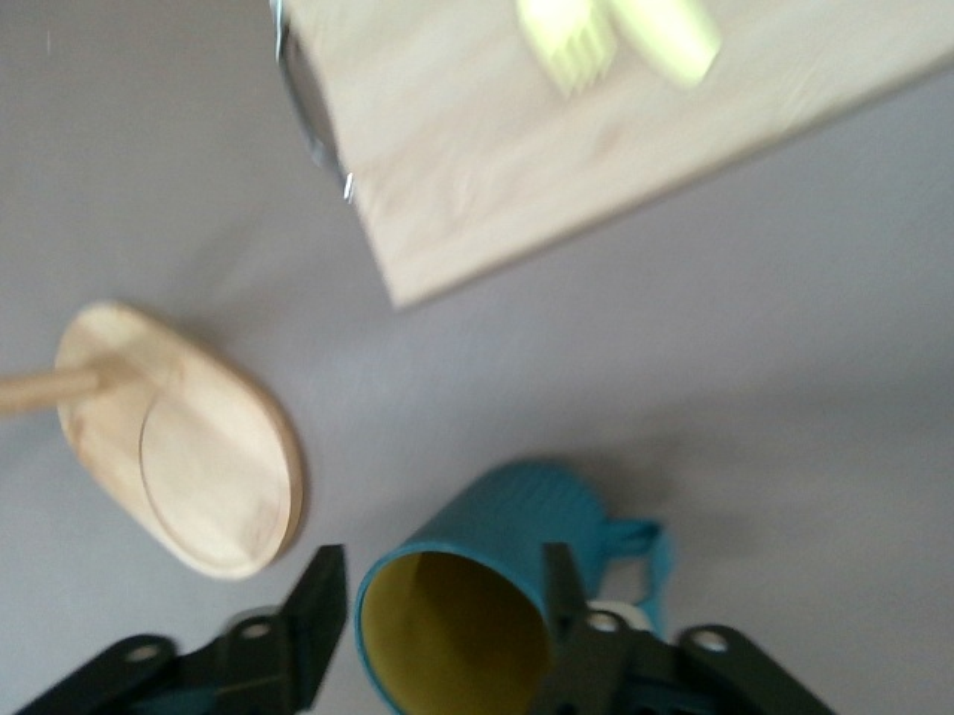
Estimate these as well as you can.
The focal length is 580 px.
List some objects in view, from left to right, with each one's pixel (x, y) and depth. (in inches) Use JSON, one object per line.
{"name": "wooden paper towel holder", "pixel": [197, 452], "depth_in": 14.6}
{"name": "wooden tray", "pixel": [464, 160], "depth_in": 10.2}
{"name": "yellow-green utensil", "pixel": [574, 42], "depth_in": 9.0}
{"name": "yellow-green utensil", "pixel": [680, 39], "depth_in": 8.3}

